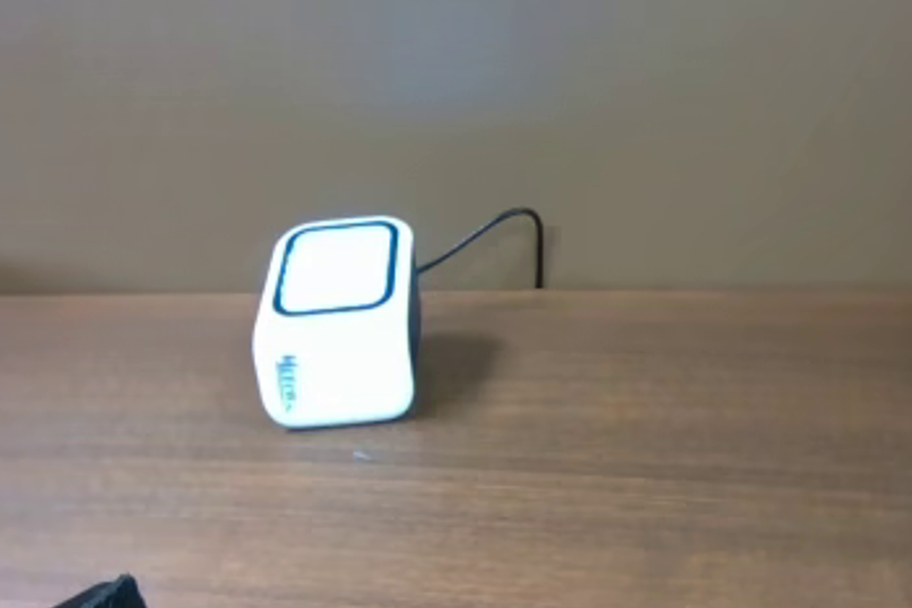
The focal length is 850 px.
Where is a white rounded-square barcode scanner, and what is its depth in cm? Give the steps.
Position in the image: (339, 318)
Edges: (256, 329), (419, 315)
Size in the image = sqrt((419 - 256)^2 + (329 - 315)^2) = 164 px
True size ≈ 9.3 cm
Distance from the camera = focal length * true size / size in the image = 850 * 9.3 / 164 = 48.2 cm
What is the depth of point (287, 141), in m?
0.635
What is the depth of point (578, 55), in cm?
56.8
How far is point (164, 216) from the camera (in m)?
0.685
